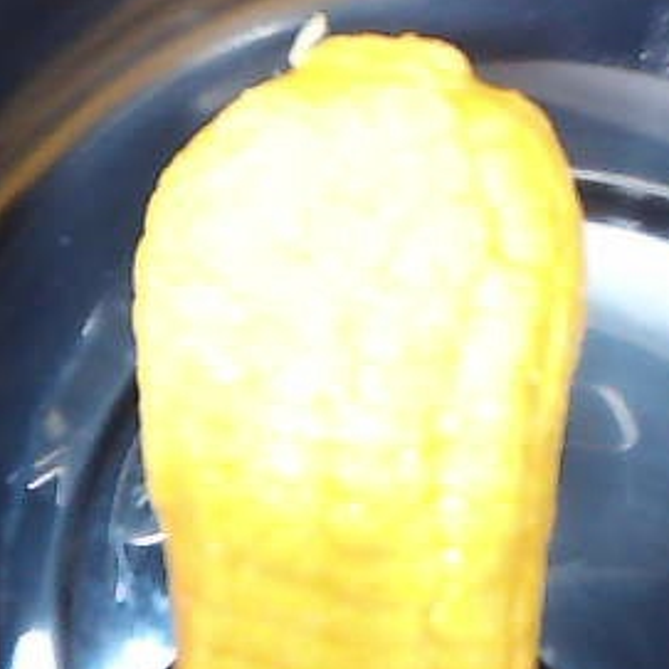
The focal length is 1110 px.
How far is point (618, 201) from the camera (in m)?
0.168
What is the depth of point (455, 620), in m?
0.094
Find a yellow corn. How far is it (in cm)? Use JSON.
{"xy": [364, 541], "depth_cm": 9.1}
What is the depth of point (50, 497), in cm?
17.5
